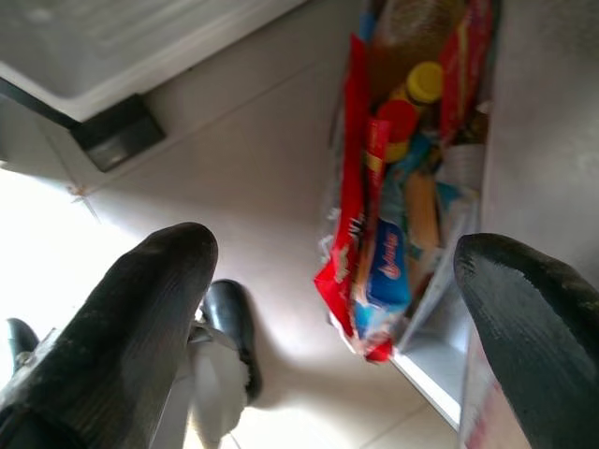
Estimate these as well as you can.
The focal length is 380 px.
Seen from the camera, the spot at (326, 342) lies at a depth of 64 cm.
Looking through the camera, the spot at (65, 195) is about 60 cm away.
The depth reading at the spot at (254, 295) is 63 cm.
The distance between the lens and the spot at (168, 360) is 7 cm.
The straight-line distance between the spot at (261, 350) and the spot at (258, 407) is 9 cm.
